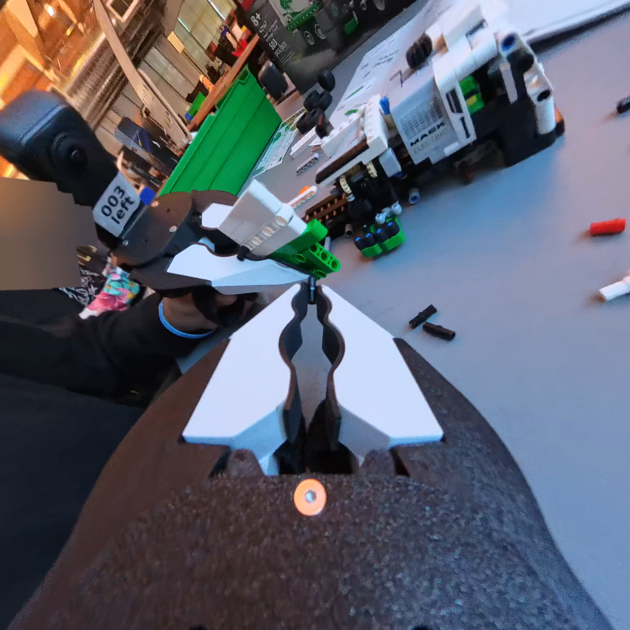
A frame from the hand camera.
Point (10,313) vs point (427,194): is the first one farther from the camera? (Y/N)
Y
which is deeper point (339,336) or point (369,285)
Point (369,285) is more distant.
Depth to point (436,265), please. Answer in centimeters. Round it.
It's 16 cm away.
